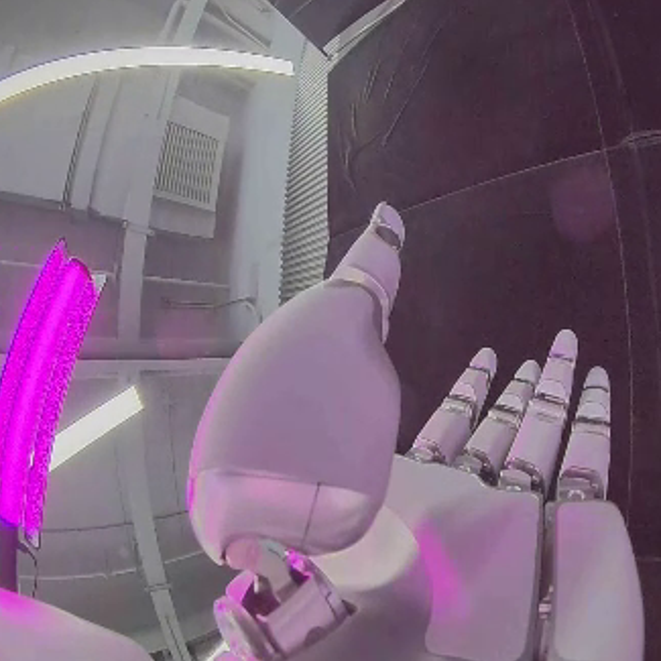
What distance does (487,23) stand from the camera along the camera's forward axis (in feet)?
1.70

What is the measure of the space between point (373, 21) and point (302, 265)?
1059 mm

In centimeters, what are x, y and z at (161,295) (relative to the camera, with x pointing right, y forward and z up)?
(-121.9, 184.2, 17.1)

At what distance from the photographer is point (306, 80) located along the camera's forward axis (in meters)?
1.54

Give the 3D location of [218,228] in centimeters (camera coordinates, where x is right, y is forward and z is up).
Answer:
(-86.4, 199.6, 59.0)

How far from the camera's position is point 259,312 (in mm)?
2051

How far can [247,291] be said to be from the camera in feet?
6.89

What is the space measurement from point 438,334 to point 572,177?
1.589ft

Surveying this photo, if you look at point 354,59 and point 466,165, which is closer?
point 466,165

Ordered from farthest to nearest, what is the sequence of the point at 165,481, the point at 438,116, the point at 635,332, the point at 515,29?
the point at 165,481
the point at 438,116
the point at 515,29
the point at 635,332

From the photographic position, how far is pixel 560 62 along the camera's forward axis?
1.233ft

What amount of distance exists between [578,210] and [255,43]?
8.215ft

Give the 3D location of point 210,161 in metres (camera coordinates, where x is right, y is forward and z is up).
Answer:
(-0.953, 1.893, 0.982)

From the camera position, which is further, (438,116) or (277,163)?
(277,163)

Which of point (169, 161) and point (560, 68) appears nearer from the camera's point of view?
point (560, 68)

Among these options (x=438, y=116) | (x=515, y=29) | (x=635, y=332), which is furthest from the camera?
(x=438, y=116)

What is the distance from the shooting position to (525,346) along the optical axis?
531 mm

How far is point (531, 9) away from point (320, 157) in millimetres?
1136

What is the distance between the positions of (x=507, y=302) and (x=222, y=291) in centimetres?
196.9

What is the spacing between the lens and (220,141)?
1.90m

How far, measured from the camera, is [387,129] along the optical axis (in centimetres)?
89.5

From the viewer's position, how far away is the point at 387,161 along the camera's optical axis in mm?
904

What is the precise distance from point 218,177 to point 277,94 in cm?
70.9
